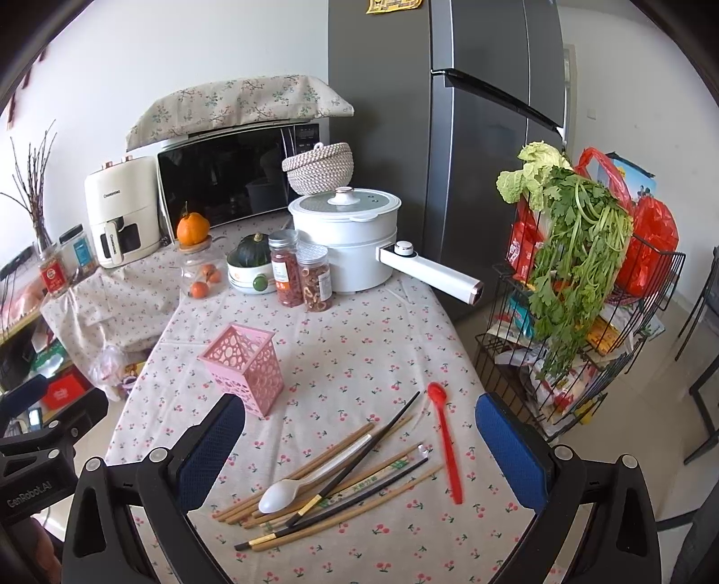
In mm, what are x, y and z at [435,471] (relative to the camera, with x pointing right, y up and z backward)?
(86, -181, -280)

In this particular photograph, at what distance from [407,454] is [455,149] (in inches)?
24.93

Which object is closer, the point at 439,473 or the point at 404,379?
the point at 439,473

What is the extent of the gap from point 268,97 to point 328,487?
80.0cm

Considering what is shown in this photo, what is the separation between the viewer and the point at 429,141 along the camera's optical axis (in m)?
0.576

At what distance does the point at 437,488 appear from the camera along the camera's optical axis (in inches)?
10.38

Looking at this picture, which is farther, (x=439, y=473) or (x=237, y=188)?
(x=237, y=188)

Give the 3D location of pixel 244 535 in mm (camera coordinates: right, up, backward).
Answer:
(-130, -242, -213)

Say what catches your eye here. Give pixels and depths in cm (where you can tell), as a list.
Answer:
- chopsticks [337, 476]: 27.5 cm
- pink holder [245, 366]
- red plastic spoon [447, 449]: 30.4 cm
- cloth [360, 351]: 45.7 cm
- white plastic spoon [288, 493]: 24.5 cm
- fridge [472, 135]: 54.6 cm

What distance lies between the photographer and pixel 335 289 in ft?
1.847

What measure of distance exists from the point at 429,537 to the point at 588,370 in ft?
1.209

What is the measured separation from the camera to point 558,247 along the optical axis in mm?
252

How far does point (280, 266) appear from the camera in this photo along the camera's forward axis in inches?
19.61

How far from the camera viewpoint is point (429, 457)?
0.981ft

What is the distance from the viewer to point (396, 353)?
1.479 ft

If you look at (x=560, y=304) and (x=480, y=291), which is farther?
(x=480, y=291)

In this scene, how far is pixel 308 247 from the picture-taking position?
50.0cm

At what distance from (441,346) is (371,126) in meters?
0.699
